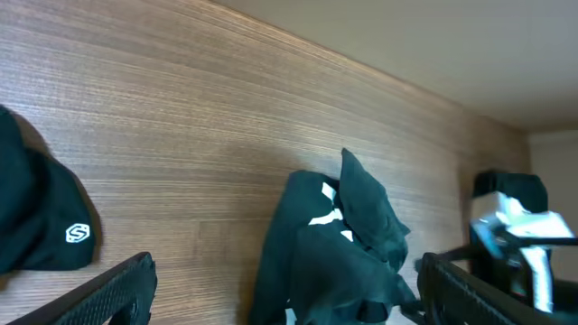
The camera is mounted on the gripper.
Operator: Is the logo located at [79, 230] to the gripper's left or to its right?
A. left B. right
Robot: A
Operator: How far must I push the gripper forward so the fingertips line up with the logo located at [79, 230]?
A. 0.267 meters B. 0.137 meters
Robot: B
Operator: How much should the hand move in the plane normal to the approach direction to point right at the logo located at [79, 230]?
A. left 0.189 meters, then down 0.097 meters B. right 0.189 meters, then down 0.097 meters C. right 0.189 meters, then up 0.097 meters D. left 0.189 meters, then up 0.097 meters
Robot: A
